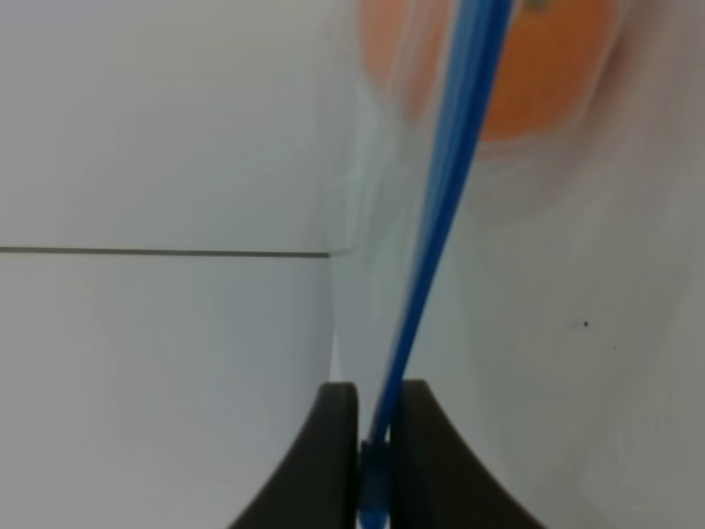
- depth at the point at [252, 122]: 45.2 centimetres
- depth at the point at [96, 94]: 43.5 centimetres
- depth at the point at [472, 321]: 24.8 centimetres
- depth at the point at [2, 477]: 49.4 centimetres
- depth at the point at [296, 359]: 50.4 centimetres
